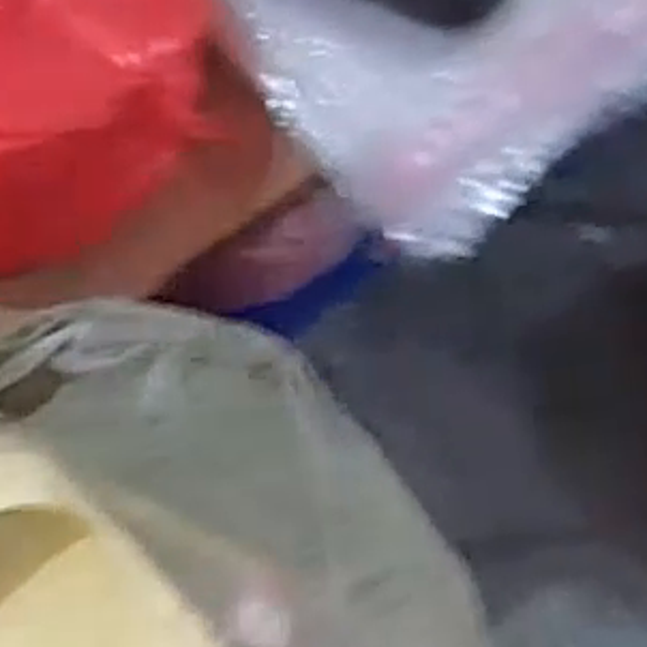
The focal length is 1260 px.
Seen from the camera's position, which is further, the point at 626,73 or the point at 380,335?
the point at 380,335

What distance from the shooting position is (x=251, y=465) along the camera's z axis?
0.55 metres

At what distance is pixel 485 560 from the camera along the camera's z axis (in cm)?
141.4

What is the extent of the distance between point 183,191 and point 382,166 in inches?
4.90

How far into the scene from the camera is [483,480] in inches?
55.92

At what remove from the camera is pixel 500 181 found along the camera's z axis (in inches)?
33.19

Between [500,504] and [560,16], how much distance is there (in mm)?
702

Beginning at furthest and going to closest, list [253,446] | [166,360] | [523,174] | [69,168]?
1. [523,174]
2. [69,168]
3. [166,360]
4. [253,446]

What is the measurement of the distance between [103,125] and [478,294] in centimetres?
80.9

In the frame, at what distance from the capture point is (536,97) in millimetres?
841

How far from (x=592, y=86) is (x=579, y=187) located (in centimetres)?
92.7

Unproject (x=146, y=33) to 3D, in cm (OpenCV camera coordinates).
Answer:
(-9.6, -15.8, 68.5)

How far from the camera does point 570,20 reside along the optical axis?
2.772 ft

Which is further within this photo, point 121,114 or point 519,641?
point 519,641

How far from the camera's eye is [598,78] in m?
0.88

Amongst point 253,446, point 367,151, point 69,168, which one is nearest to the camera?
point 253,446

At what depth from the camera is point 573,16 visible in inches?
33.33

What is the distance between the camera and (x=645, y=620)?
1.38 meters

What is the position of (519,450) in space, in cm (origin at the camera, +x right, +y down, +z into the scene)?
(22.0, 14.2, 142.4)

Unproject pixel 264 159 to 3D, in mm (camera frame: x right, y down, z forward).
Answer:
(-36, -101, 779)

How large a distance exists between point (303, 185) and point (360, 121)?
2.09 inches

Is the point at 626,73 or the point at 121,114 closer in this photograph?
the point at 121,114

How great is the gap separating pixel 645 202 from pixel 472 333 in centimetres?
47.2
